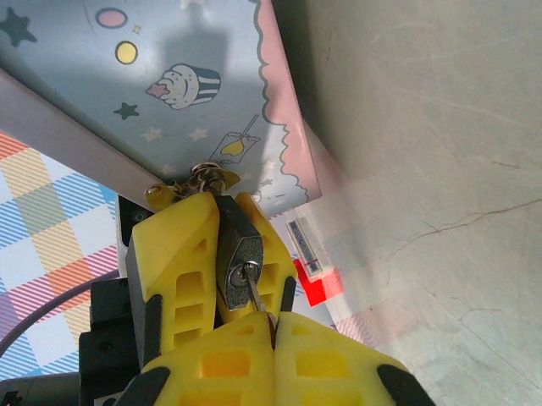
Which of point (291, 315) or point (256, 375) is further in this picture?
point (291, 315)

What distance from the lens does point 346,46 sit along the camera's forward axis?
0.118 m

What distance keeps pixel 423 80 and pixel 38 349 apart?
2.840 feet

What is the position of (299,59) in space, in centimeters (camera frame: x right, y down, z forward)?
(1.7, -7.6, 17.5)

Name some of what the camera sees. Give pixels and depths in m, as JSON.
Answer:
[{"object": "key", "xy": [254, 292], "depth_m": 0.114}, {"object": "brassy hasp", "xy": [207, 176], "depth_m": 0.142}, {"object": "padlock", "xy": [239, 252], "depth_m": 0.111}]

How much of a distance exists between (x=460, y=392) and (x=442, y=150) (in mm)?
129

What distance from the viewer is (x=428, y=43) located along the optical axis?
78 millimetres

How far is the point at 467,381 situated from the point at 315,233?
9.75 inches

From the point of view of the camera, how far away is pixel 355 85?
12.5cm

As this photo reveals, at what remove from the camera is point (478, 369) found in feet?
0.415

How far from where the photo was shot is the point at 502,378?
4.42 inches

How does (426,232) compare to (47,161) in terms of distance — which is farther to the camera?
(47,161)

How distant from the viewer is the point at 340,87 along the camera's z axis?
14.0cm

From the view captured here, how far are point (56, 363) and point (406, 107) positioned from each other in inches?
33.34

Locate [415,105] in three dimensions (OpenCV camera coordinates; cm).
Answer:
(4.2, -2.8, 9.4)

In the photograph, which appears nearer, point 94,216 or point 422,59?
point 422,59

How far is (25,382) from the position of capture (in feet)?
0.620

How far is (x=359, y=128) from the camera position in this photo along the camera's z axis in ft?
0.454
